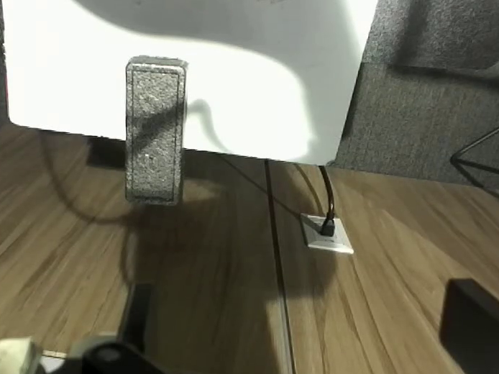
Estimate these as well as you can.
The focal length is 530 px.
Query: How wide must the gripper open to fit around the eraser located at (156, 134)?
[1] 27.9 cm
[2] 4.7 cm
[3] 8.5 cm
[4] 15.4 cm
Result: [2]
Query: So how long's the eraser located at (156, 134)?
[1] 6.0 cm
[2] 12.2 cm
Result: [2]
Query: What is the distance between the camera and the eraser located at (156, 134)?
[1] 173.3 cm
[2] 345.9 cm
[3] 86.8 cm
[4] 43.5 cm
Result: [4]
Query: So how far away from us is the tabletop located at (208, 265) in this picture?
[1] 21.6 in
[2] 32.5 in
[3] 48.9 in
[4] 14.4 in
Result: [2]
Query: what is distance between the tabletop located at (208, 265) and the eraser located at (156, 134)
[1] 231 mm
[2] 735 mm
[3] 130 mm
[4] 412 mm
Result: [4]
